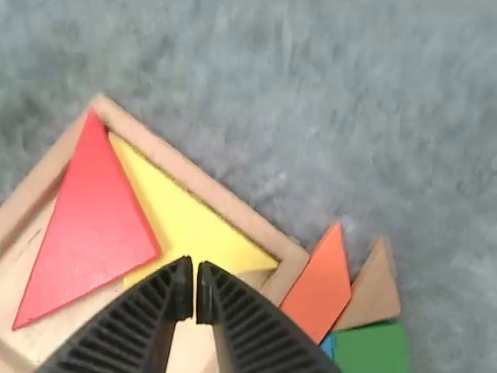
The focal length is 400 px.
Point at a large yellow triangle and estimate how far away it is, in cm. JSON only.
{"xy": [190, 232], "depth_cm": 17.9}
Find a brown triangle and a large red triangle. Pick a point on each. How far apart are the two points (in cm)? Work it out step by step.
Brown triangle: pixel (376, 288), depth ≈ 19.2 cm
Large red triangle: pixel (91, 227), depth ≈ 17.3 cm
Gap in the image plane ≈ 13.5 cm
Depth gap = 19.2 − 17.3 = 1.9 cm
Total distance = √(gap in the image plane² + depth gap²) = √(13.5² + 1.9²) = 13.6 cm
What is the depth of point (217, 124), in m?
0.196
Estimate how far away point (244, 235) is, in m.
0.186
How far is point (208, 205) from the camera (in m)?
0.185
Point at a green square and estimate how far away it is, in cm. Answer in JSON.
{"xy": [369, 362], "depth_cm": 18.2}
